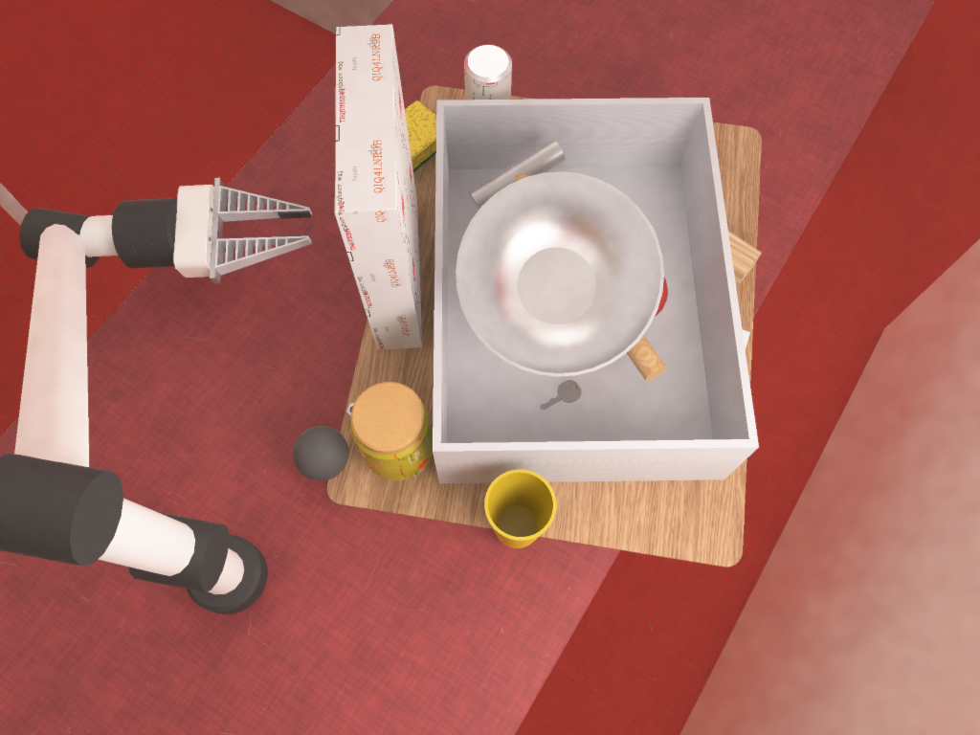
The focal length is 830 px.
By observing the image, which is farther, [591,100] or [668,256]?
[668,256]

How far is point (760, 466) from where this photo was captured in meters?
1.657

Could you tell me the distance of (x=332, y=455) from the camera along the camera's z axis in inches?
32.67

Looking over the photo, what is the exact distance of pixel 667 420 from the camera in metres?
0.894

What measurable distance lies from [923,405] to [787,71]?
0.516 metres

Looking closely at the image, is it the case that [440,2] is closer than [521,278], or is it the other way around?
[521,278]

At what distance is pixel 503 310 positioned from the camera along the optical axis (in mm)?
840

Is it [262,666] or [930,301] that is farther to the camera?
[930,301]

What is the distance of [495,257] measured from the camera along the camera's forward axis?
83.9 centimetres

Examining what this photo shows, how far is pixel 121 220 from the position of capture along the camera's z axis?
866 mm

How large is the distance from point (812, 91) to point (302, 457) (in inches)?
31.06

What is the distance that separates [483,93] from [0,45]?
5.678 feet

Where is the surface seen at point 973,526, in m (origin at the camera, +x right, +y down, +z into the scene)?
(0.476, 0.157, 0.814)

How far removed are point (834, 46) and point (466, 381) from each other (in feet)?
2.226

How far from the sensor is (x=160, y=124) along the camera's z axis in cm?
196.8

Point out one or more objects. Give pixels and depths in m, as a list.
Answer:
- ball [321,453]: 0.825 m
- bowl [560,274]: 0.849 m

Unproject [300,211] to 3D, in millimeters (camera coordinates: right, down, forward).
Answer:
(-206, -168, 896)

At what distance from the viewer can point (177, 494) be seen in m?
0.868
